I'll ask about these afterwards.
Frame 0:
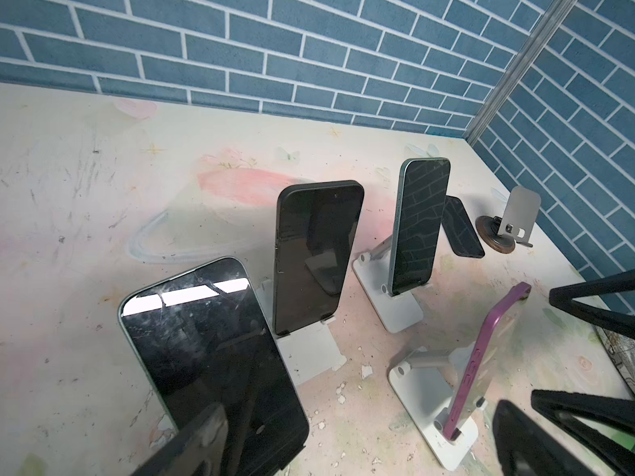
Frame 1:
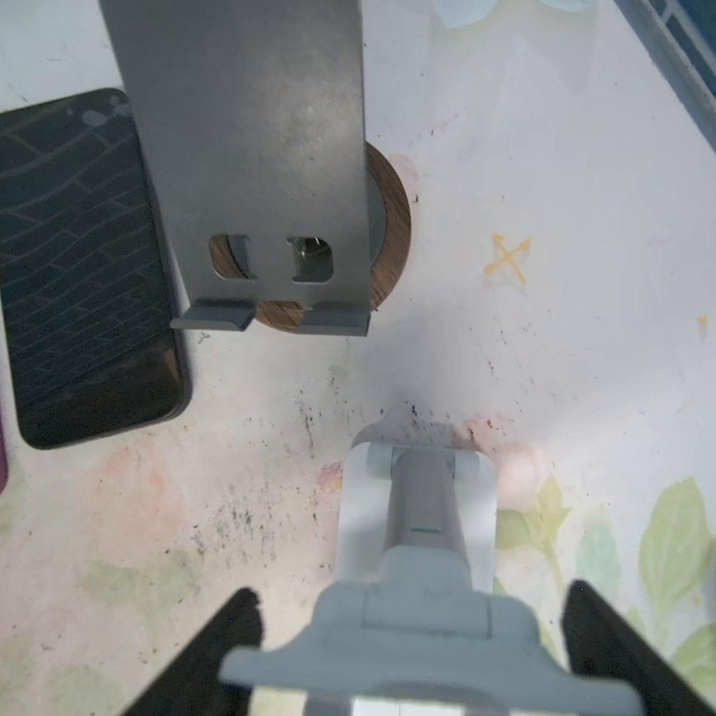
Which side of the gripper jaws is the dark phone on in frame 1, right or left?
Left
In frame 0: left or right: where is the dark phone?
Left
